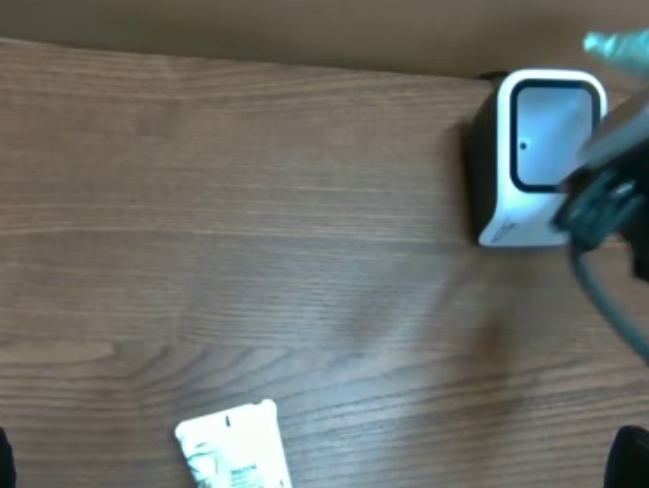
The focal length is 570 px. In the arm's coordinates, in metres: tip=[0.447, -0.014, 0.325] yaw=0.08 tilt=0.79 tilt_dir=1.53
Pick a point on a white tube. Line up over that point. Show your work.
White tube: at (230, 440)
Going straight down, the gripper lands at: (242, 451)
Error right in the image ≈ -0.008 m
Error up in the image ≈ 0.008 m
Image right, in the arm's axes = (cos(yaw), sin(yaw)) = (cos(0.08), sin(0.08)) = (0.997, 0.080)
Image up, in the arm's axes = (-sin(yaw), cos(yaw)) = (-0.080, 0.997)
Move = error right · image right + error up · image up = -0.008 · (0.997, 0.080) + 0.008 · (-0.080, 0.997) = (-0.009, 0.007) m
Goal = tip + move = (0.447, -0.014) + (-0.009, 0.007) = (0.438, -0.007) m
Length of the move = √((-0.009)² + 0.007²) = 0.011 m
Lined up to begin with (within 0.02 m)? 0.011 < 0.02, so yes
